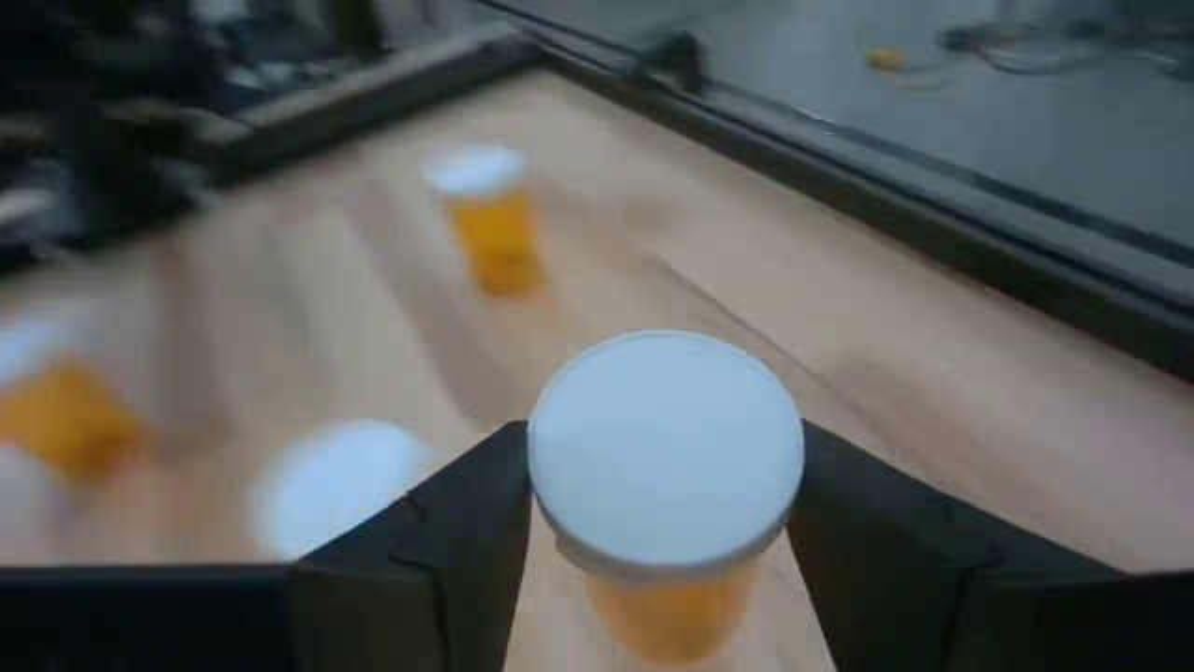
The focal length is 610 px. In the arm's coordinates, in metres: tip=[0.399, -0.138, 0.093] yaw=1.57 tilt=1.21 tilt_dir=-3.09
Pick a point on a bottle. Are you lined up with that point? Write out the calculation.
Bottle: pixel (665, 475)
Going straight down, the gripper lands at: (658, 445)
Offset right in the picture ~ 0.000 m
Offset up in the picture ~ -0.016 m
Picture right, in the arm's axes = (cos(yaw), sin(yaw)) = (cos(1.57), sin(1.57)) = (0.001, 1.000)
Picture up, in the arm's axes = (-sin(yaw), cos(yaw)) = (-1.000, 0.001)
Move = offset right * picture right + offset up * picture up = 0.000 * (0.001, 1.000) + (-0.016) * (-1.000, 0.001) = (0.016, 0.000) m
Goal = tip + move = (0.399, -0.138) + (0.016, 0.000) = (0.415, -0.138) m
Distance to move = sqrt(0.016**2 + 0.000**2) = 0.016 m
Lined up (within 0.02 m)? 0.016 < 0.02, so yes
